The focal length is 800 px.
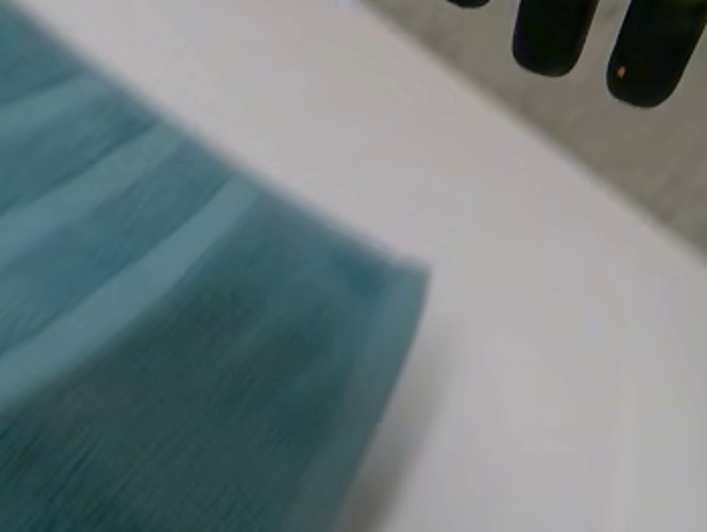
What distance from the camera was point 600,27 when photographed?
59.8cm

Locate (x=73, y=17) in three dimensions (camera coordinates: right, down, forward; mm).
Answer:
(-140, -125, 391)

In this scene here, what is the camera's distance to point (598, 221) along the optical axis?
58.7cm

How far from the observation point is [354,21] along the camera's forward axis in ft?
1.993

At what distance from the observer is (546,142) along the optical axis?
639 millimetres

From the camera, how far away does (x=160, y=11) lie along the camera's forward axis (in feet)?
1.482

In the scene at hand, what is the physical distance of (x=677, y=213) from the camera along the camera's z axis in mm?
634

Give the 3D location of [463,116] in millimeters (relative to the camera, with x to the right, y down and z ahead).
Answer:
(81, -111, 595)

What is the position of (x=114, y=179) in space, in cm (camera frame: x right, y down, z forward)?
(-9.3, -3.4, 30.4)

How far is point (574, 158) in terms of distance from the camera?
25.26 inches

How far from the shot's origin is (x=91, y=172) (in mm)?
301

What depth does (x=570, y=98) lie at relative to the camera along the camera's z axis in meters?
0.626
